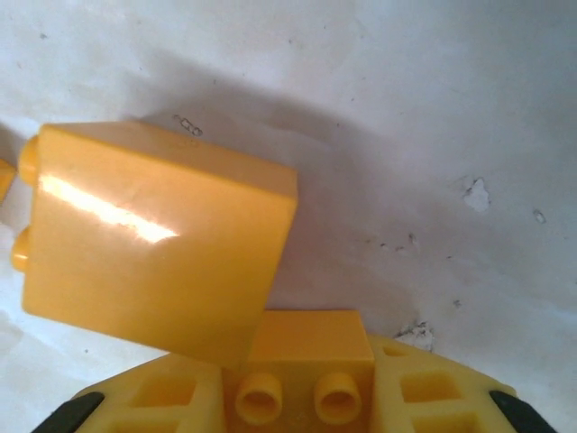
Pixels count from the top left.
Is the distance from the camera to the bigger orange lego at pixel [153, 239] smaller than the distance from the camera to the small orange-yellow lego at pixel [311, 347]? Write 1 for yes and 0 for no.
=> 1
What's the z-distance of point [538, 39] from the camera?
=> 7.3 centimeters.
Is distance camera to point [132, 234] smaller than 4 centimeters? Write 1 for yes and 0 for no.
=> 0
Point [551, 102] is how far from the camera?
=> 7.7 centimeters.
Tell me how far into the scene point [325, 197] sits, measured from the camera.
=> 8.3 centimeters.
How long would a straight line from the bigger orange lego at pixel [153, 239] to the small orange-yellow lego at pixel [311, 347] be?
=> 4.2 centimeters.
